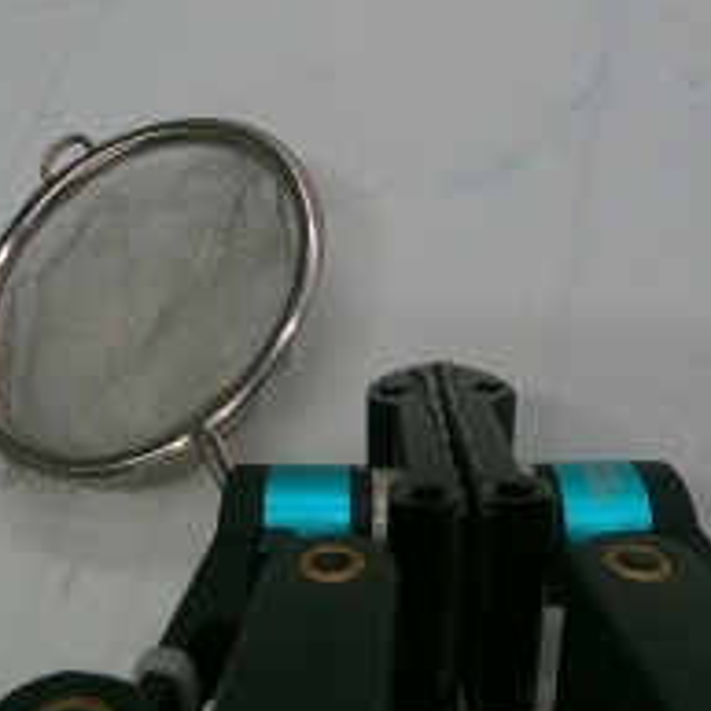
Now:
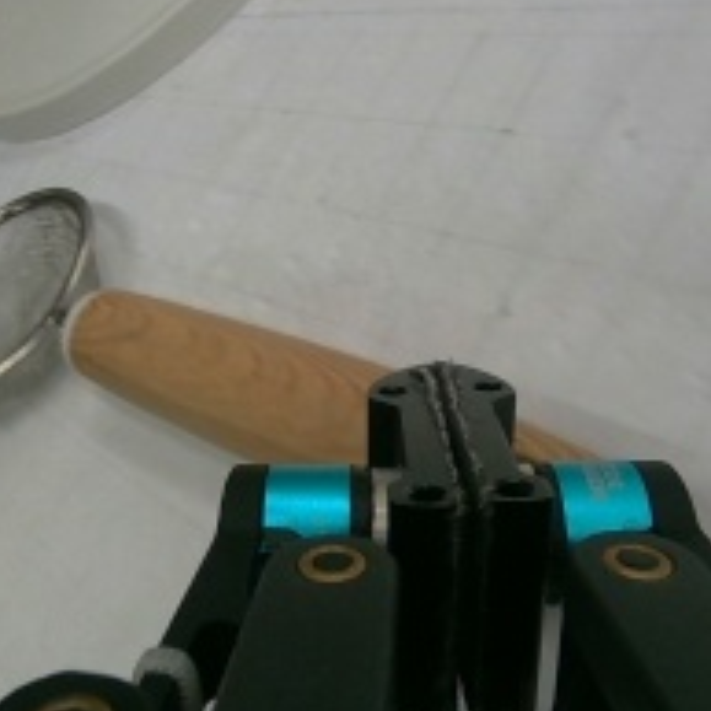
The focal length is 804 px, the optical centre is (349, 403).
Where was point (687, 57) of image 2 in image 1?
out of view
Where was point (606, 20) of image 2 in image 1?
out of view
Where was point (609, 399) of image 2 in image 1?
out of view
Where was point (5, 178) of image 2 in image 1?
out of view
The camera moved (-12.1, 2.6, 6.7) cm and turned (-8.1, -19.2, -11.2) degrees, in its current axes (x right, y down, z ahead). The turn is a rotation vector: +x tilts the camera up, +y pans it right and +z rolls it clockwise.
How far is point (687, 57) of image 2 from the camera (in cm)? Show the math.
Match in image 1: out of view, so can't triangulate
Depth ≈ 13.8 cm
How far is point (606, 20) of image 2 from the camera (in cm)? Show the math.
Match in image 1: out of view, so can't triangulate
Depth ≈ 15.2 cm
